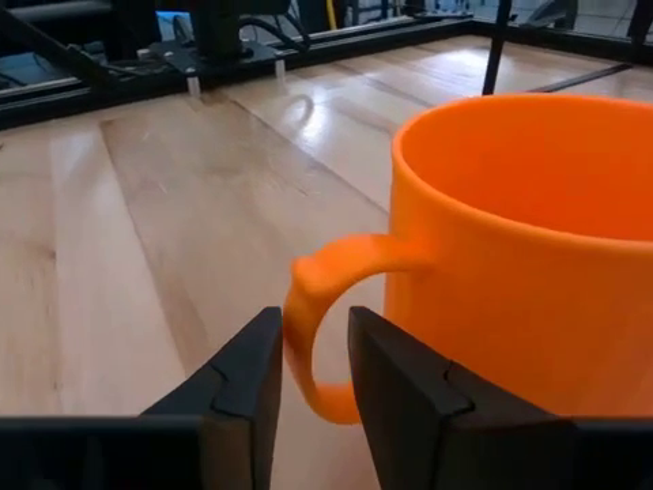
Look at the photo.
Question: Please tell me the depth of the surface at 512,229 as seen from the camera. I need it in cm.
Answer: 8.0 cm

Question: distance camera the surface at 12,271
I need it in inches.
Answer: 8.9 in

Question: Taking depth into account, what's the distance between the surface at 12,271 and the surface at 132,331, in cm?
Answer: 9.6 cm

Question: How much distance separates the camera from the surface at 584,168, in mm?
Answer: 129 mm

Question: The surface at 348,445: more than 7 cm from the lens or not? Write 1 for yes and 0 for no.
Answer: 1

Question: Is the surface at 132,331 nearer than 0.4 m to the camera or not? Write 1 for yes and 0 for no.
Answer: 1

